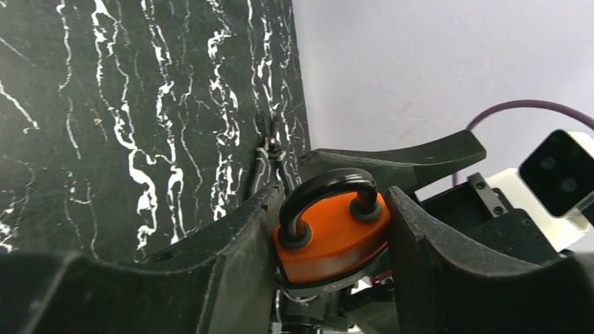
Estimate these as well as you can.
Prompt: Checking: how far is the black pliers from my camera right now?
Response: 0.558 metres

